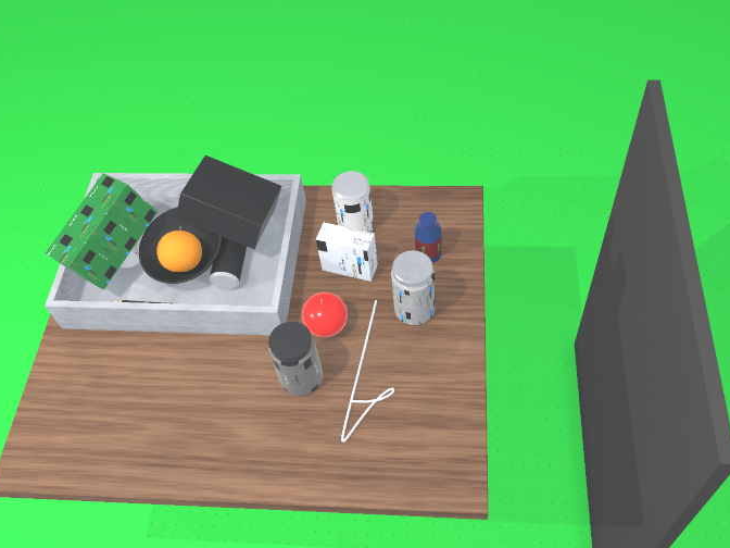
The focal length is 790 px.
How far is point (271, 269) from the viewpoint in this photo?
1.430 m

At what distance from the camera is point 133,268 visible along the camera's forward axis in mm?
1456

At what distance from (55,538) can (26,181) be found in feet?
3.824

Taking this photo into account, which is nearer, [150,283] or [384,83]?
[150,283]

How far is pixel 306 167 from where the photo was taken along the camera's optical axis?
2.406 m

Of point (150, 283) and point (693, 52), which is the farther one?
point (693, 52)

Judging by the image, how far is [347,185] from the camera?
1372 mm

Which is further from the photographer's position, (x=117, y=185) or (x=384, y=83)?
(x=384, y=83)

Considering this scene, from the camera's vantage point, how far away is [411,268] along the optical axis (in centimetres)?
125.2

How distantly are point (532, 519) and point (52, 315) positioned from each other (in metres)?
1.098

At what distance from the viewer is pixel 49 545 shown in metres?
1.804

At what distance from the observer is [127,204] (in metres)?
1.339

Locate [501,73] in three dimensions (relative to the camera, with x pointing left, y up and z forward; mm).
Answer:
(-446, 656, 2577)

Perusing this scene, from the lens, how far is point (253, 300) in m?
1.393

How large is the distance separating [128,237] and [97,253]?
66 mm

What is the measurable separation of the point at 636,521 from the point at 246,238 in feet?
2.671

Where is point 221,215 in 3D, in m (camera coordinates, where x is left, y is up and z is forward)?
(0.245, 0.099, 1.344)
